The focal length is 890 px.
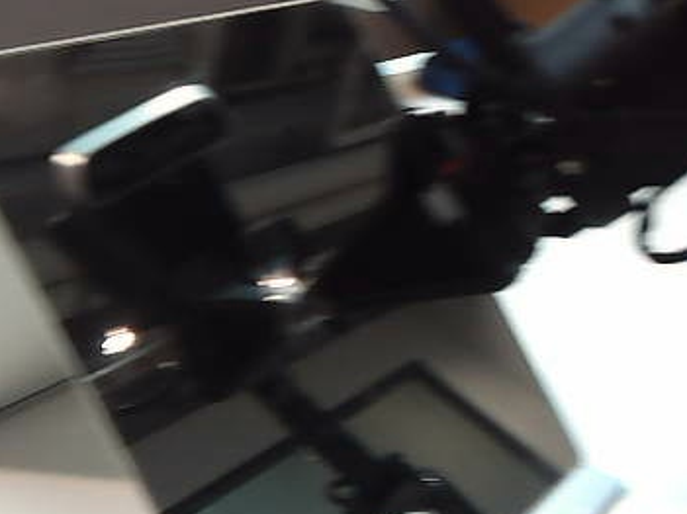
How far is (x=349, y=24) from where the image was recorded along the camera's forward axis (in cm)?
37.9

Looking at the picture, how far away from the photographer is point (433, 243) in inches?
11.29

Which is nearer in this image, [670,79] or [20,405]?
[670,79]

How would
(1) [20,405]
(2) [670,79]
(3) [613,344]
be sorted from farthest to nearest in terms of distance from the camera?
(3) [613,344]
(1) [20,405]
(2) [670,79]

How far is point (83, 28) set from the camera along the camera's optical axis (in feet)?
2.67

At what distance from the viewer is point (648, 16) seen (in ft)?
0.83

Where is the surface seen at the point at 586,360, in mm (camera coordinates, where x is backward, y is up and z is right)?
(-487, -57, 133)

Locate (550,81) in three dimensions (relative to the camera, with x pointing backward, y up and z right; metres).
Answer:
(-0.258, 0.050, 0.059)

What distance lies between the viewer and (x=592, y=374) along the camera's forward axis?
0.47 m

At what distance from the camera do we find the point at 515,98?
0.26 m

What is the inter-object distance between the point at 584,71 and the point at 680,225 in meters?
0.45

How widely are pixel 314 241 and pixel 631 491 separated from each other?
0.602 ft

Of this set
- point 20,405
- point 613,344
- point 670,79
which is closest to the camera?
point 670,79

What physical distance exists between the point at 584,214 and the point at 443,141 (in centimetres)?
4.8

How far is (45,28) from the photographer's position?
0.79 m

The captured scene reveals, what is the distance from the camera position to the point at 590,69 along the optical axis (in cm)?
25.5

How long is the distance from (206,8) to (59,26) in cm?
16.0

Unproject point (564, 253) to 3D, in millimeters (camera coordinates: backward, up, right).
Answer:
(-625, 2, 154)

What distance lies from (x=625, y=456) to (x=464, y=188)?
0.20m

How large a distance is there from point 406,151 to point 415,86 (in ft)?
2.75

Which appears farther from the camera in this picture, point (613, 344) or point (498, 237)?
point (613, 344)

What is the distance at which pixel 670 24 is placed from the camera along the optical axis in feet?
0.82
